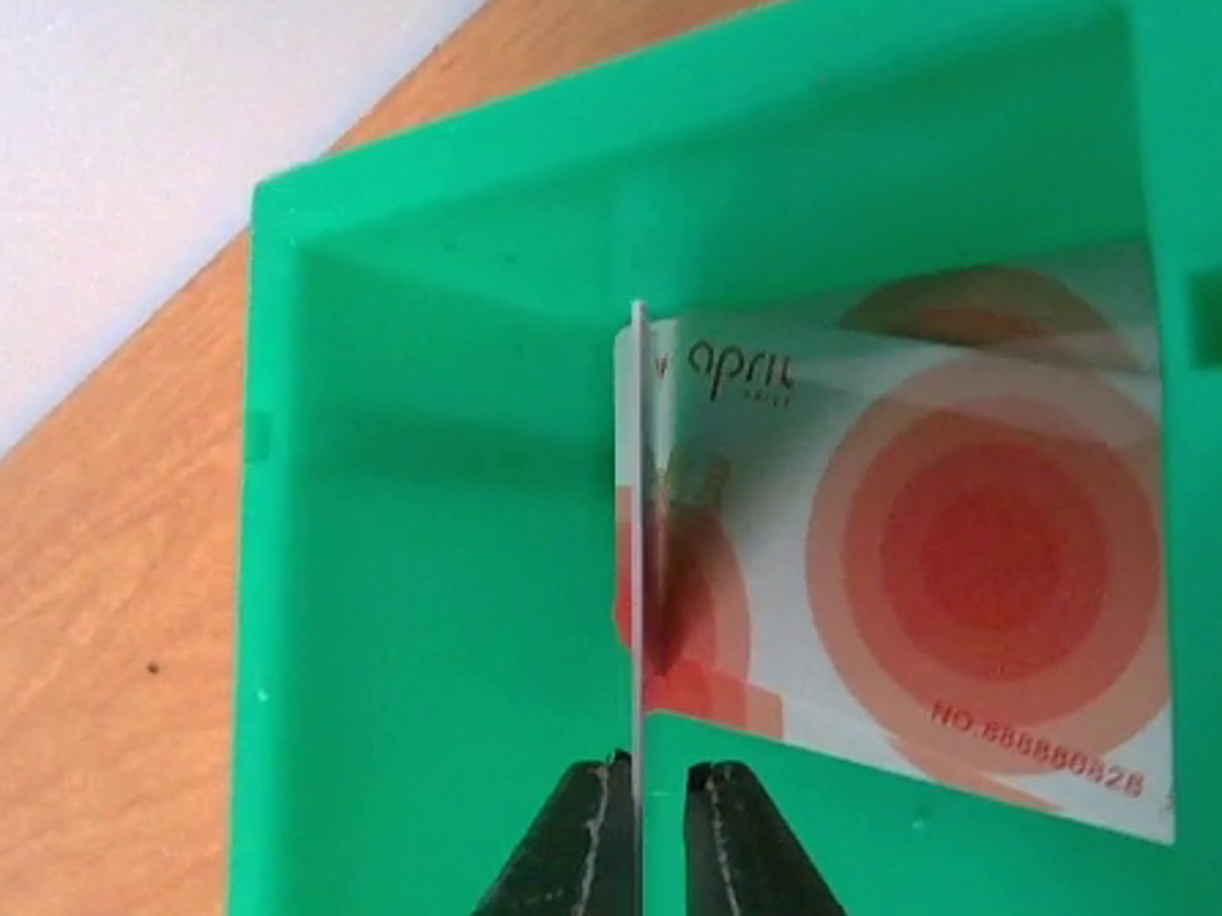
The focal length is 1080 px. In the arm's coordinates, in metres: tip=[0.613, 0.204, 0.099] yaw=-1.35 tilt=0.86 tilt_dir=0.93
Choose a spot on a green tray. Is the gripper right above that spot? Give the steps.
Green tray: at (1070, 75)
Going straight down, the gripper lands at: (924, 751)
Error right in the image ≈ 0.037 m
Error up in the image ≈ 0.063 m
Image right, in the arm's axes = (cos(yaw), sin(yaw)) = (cos(-1.35), sin(-1.35)) = (0.219, -0.976)
Image up, in the arm's axes = (-sin(yaw), cos(yaw)) = (0.976, 0.219)
Move = error right * image right + error up * image up = 0.037 * (0.219, -0.976) + 0.063 * (0.976, 0.219) = (0.070, -0.022) m
Goal = tip + move = (0.613, 0.204) + (0.070, -0.022) = (0.683, 0.182) m
Distance to move = sqrt(0.070^2 + (-0.022)^2) = 0.073 m
Lined up (within 0.02 m)? 0.073 >= 0.02, so no
